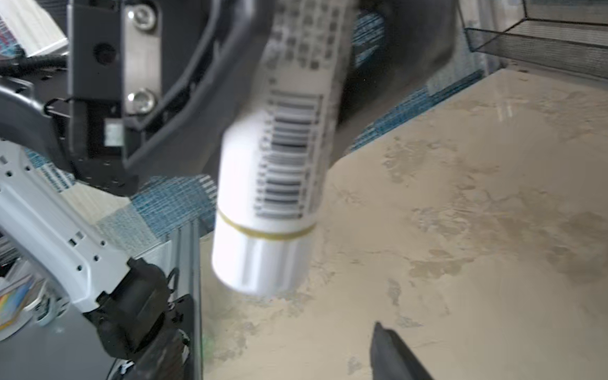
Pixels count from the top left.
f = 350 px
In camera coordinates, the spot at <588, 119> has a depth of 53.4 centimetres.
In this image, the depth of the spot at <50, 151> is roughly 22.9 centimetres.
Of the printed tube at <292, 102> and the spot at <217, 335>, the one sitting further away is the spot at <217, 335>.
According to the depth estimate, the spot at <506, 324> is 37.0 centimetres from the camera.
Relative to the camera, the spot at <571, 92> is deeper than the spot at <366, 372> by 21.0 centimetres.
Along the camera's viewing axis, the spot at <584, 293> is 36.5 centimetres out.
